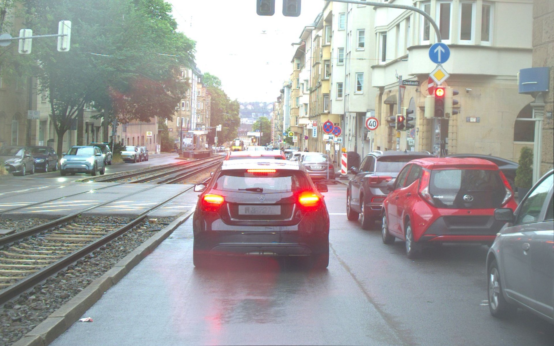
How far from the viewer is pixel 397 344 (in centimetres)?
800

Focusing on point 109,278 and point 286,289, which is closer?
point 109,278

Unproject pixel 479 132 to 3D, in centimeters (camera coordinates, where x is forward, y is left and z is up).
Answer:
(3920, -812, 147)

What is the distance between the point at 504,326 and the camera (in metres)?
8.99

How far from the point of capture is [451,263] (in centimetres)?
1406

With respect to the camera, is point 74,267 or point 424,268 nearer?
point 74,267

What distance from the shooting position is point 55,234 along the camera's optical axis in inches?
714

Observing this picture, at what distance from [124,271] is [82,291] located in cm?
154

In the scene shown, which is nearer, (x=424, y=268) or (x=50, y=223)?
(x=424, y=268)

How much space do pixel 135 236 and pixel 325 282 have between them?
264 inches

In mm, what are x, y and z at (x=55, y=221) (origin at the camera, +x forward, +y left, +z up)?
(20900, 4644, -1099)

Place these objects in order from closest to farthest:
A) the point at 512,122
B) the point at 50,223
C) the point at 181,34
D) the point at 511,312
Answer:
1. the point at 511,312
2. the point at 50,223
3. the point at 512,122
4. the point at 181,34

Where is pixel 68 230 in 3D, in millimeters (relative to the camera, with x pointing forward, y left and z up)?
(19243, 4018, -1183)

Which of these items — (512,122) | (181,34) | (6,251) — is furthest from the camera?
(181,34)

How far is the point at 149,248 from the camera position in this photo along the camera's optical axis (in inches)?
583

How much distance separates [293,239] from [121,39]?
49.6 metres

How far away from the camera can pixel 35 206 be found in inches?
932

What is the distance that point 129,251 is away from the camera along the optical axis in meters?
14.5

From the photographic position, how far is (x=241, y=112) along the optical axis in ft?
40.4

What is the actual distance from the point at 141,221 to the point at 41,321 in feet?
42.4

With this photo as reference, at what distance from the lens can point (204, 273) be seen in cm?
1229

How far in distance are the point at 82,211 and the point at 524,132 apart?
2687 centimetres

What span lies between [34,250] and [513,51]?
27610 millimetres
